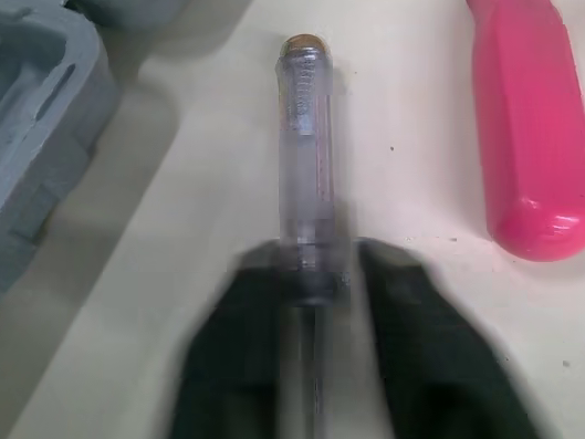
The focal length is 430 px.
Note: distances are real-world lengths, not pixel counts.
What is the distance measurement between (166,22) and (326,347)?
0.098 metres

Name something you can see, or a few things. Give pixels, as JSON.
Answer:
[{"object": "clear screwdriver", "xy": [306, 118]}]

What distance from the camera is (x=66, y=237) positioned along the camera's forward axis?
103mm

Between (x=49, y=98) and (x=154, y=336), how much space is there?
0.183 feet

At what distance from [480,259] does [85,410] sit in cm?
9.4

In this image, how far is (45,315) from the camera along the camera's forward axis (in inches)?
3.81

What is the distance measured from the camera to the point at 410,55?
0.124 metres

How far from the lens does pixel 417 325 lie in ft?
0.226

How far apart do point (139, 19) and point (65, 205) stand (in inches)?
2.08

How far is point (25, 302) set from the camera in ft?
0.320

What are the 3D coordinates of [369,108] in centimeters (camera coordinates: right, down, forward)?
(2.1, -3.0, 11.8)

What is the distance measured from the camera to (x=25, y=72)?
0.380 ft

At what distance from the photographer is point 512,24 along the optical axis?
0.345ft

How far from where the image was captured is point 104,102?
106mm

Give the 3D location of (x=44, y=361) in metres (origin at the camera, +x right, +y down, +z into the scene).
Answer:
(-0.054, 0.031, 0.093)

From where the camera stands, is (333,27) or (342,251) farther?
(333,27)

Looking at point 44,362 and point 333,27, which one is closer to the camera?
point 44,362

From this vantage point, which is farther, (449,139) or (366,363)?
(449,139)
